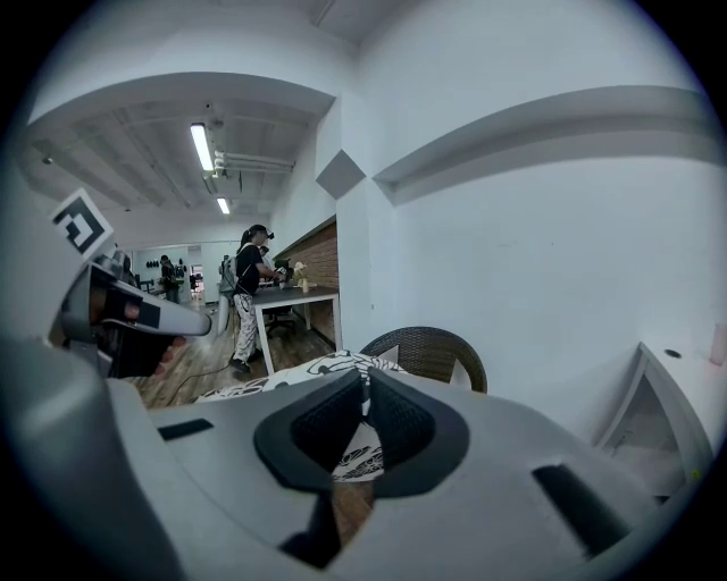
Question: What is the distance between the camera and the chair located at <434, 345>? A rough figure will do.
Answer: Approximately 29 inches.

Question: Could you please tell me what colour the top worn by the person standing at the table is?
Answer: The person's top is black.

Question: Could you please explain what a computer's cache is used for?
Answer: A cache stores frequently used data so that the computer can access it more quickly.

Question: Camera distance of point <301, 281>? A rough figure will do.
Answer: Approximately 63 inches.

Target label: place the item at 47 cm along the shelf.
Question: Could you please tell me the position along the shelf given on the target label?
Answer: The target label gives a position of 47 cm along the shelf.

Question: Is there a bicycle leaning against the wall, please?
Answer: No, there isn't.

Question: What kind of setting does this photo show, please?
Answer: An indoor workspace with white walls

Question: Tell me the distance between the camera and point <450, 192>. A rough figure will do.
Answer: Approximately 26 inches.

